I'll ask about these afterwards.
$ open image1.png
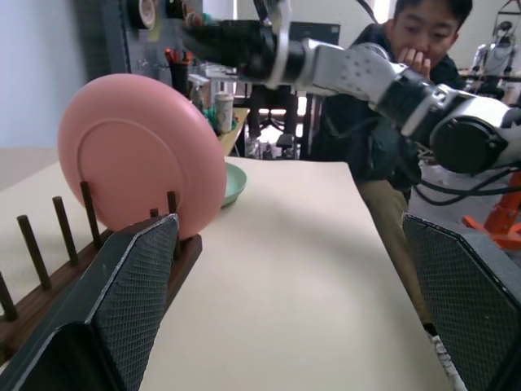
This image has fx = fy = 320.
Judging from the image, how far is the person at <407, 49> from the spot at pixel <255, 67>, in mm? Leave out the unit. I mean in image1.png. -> 550
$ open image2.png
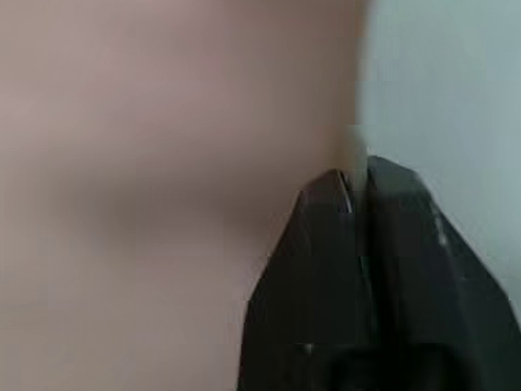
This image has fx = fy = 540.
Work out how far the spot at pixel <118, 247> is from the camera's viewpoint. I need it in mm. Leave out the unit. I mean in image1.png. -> 72
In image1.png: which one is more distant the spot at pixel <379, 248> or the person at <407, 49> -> person at <407, 49>
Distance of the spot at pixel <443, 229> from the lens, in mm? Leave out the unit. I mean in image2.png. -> 71
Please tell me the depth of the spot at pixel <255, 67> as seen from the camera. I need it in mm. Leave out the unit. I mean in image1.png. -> 357
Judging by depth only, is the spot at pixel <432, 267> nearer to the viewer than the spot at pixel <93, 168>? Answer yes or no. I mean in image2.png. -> yes
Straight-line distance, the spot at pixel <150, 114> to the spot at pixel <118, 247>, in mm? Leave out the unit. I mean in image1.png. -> 256
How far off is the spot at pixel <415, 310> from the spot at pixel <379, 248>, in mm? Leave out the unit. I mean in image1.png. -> 104
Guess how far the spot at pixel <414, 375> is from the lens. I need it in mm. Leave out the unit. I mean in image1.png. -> 257
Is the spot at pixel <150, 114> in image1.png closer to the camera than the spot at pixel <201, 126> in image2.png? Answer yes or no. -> no
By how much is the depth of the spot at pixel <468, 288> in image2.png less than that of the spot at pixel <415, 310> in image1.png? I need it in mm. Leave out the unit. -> 262
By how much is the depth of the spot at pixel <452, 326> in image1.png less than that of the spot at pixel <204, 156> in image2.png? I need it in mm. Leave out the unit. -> 51
